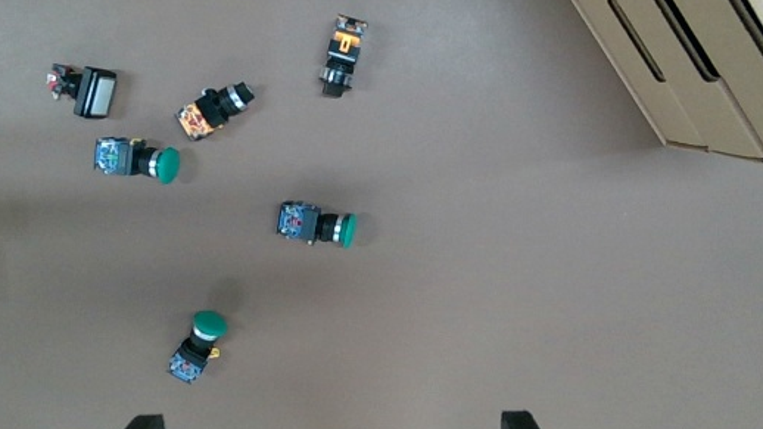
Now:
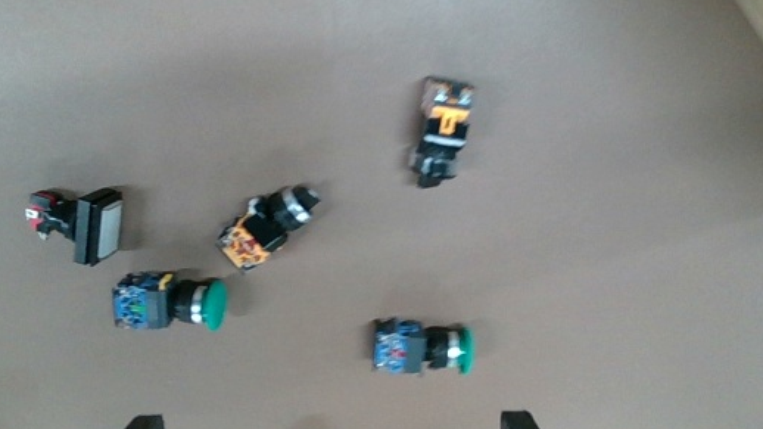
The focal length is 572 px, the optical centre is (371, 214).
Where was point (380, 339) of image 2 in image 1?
[285, 209]
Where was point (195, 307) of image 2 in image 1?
[152, 162]
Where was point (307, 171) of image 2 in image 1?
[248, 76]
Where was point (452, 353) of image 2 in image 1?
[338, 228]
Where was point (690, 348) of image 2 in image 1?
[531, 263]
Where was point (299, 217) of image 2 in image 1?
[237, 104]
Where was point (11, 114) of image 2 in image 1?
[51, 6]
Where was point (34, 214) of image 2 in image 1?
[53, 78]
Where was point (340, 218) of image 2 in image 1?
[267, 114]
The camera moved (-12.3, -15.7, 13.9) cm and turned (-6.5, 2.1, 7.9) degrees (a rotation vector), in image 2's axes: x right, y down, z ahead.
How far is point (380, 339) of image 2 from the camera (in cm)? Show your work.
In image 1: (285, 209)
Lens distortion: small
Without the rotation = (285, 209) rotated by (6.5, -2.1, -7.9) degrees = (258, 157)
Disparity in y = 157 - 339 = -182 px
Pixels from centre = 157 - 214 = -57 px
Depth = (focal length * move down - pixels from centre * move ahead) / disparity = (572 * (-15.7) - (-57) * 13.9) / (-182) = (-8980.4 - (-792.3)) / (-182) = -8188.1 / (-182) = 45.0 cm
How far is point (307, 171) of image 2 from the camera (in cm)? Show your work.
In image 1: (248, 76)
Lens distortion: small
Without the rotation = (248, 76) rotated by (6.5, -2.1, -7.9) degrees = (198, 24)
Disparity in y = 24 - 171 = -147 px
Pixels from centre = 24 - 214 = -190 px
Depth = (focal length * move down - pixels from centre * move ahead) / disparity = (572 * (-15.7) - (-190) * 13.9) / (-147) = (-8980.4 - (-2641)) / (-147) = -6339.4 / (-147) = 43.1 cm
